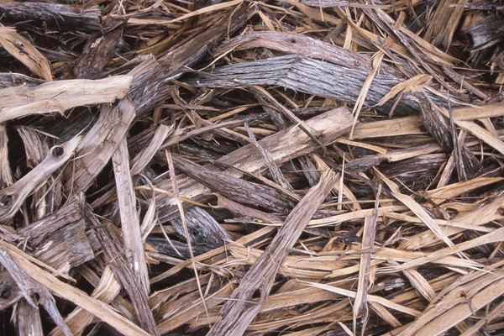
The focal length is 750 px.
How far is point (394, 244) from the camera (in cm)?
40.0
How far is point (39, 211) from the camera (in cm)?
37.4
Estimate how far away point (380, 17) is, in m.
0.427
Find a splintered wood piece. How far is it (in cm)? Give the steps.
Position in the image: (310, 80)
Edges: (199, 72), (454, 105)
Size in the image = √((454 − 199)² + (105 − 72)²) = 257 px
Actual size ≈ 14.0 cm
Distance from the camera = focal length × actual size ÷ size in the image = 750 × 14.0 ÷ 257 = 40.9 cm
